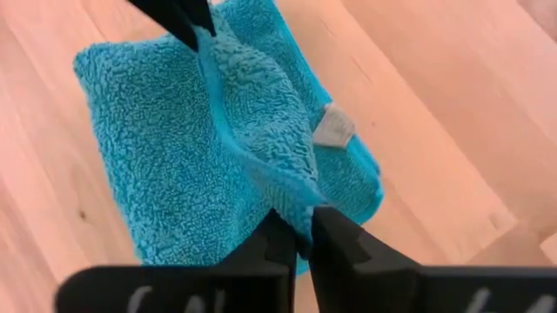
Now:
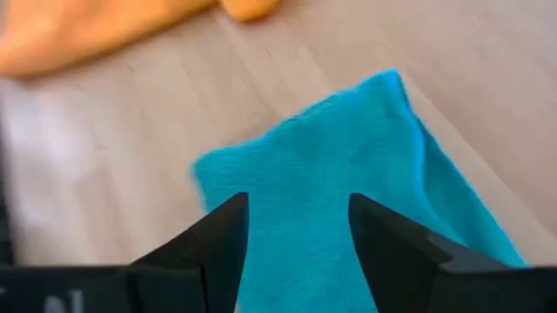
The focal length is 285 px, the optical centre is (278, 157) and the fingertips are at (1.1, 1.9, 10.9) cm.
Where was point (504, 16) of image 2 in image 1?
out of view
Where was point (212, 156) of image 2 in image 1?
[96, 50]
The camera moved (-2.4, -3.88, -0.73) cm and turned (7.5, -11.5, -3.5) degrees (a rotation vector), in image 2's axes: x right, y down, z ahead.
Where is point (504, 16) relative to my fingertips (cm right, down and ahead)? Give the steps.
Match in image 1: out of view, so can't triangulate
Depth ≈ 20.1 cm
Right of the camera ≈ 16.2 cm
Down from the camera ≈ -10.1 cm
Offset = (right, down, depth) - fingertips = (16.2, -10.1, 20.1) - (1.1, 1.9, 10.9) = (15.1, -12.0, 9.2) cm
Is that point where the fingertips would close? no
